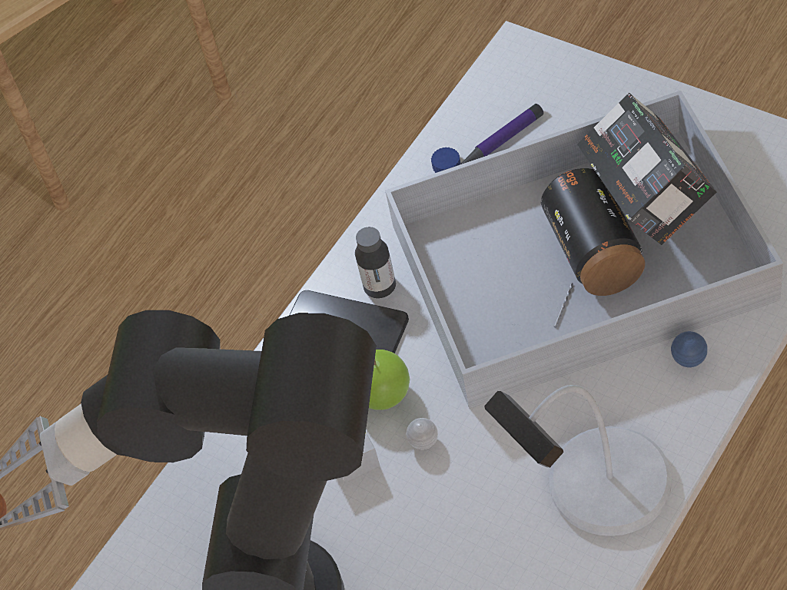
Prompt: Need to know how long the jar is before moving on.
A) 2.0 ft
B) 1.0 ft
C) 0.5 ft
D) 0.3 ft
Response: C)

Prompt: Quick one: is the bottle under 0.079 ft wide?
A) No
B) Yes
Response: A)

Prompt: How wide is the jar from the gripper's point of view?
A) 0.5 ft
B) 0.2 ft
C) 0.1 ft
D) 0.3 ft
Response: D)

Prompt: Distance of the ball at 689,349 from the lens?
A) 3.4 ft
B) 6.7 ft
Response: B)

